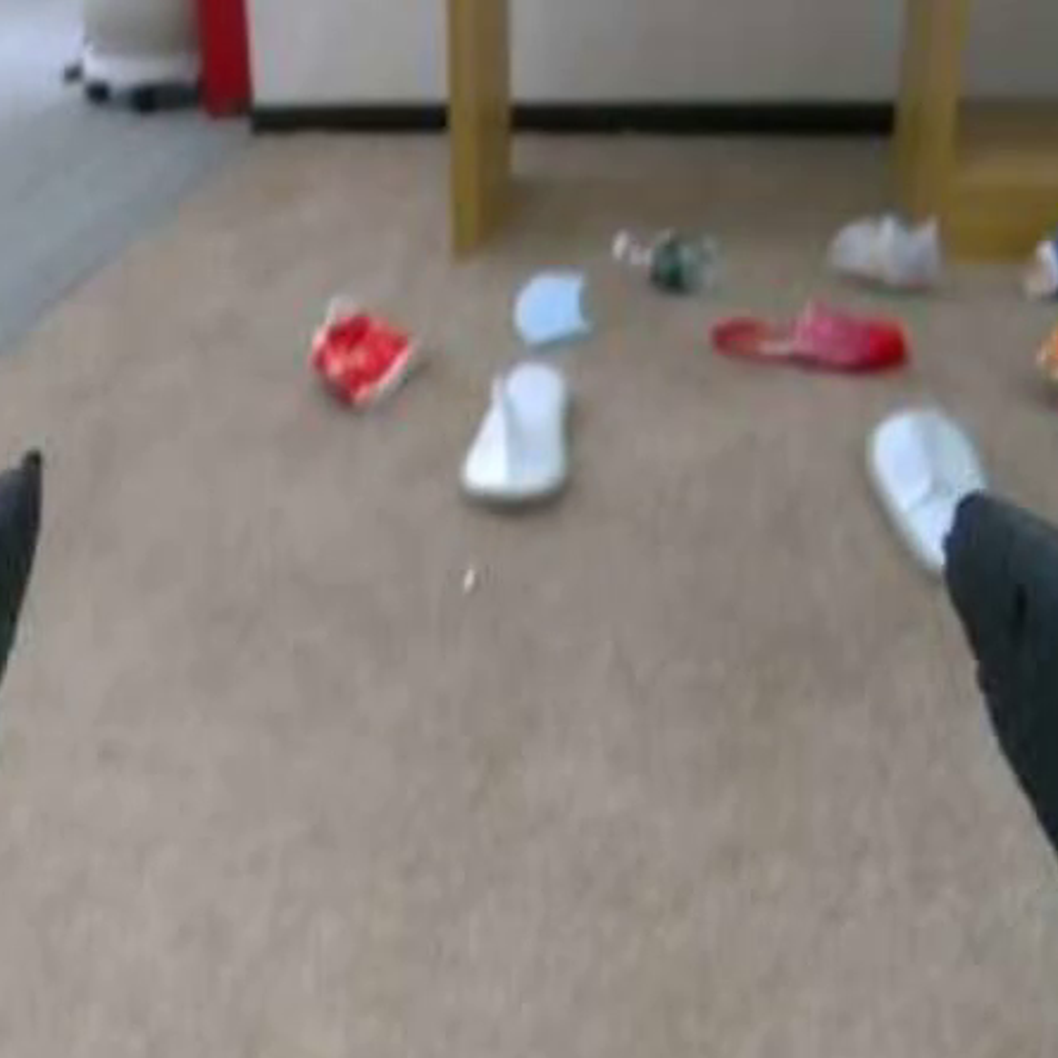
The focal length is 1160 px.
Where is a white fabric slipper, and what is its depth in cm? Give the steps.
Location: (515, 463)
Edges: (478, 433), (566, 436)
Span in pixels = √((566 − 478)² + (436 − 433)²) = 88 px
Actual span ≈ 9.0 cm
Distance = focal length × actual span / span in pixels = 1160 × 9.0 / 88 = 118.6 cm
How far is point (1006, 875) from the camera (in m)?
0.731
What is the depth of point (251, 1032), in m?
0.680
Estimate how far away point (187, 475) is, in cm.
123.2
